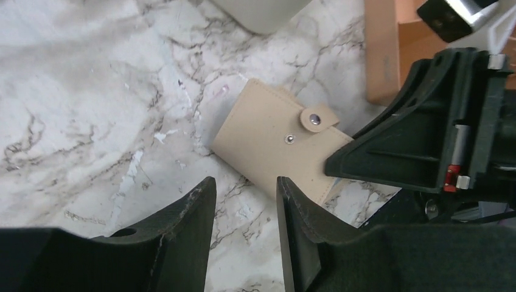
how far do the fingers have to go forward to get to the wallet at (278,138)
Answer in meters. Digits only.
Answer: 0.060
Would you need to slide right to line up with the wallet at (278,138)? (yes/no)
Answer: Yes.
